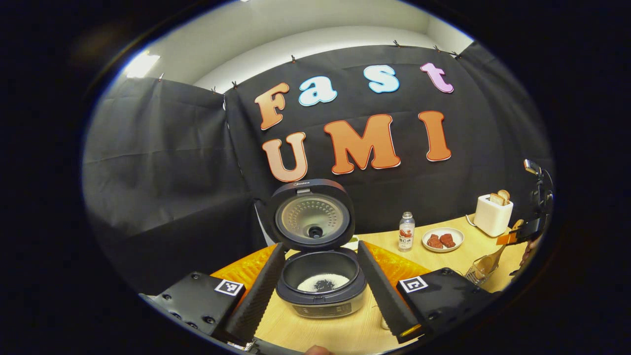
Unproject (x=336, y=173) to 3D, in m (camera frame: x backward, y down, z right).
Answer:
(-0.806, -0.038, 0.109)

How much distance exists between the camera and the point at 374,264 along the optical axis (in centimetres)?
9.7

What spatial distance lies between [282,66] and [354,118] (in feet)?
2.336

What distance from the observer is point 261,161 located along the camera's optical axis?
3.326 ft

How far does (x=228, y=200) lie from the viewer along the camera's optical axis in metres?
0.868

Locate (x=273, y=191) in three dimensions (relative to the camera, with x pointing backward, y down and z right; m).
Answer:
(-1.031, 0.087, -0.283)

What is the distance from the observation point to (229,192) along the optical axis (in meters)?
0.897

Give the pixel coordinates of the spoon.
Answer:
(495, 255)

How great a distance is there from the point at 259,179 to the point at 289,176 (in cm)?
26.2

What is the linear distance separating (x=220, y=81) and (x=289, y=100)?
894 millimetres

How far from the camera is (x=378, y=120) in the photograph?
2.221 ft

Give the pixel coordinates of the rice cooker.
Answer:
(321, 291)

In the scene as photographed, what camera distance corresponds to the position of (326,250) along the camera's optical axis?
0.437 metres

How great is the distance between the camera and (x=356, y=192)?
78.7 centimetres

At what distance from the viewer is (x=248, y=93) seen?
0.947 metres

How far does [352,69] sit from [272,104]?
1.831 ft

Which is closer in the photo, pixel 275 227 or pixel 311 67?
pixel 275 227

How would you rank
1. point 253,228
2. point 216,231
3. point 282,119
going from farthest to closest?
point 253,228, point 282,119, point 216,231

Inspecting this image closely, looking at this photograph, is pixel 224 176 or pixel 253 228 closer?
pixel 224 176

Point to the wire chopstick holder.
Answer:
[473, 270]
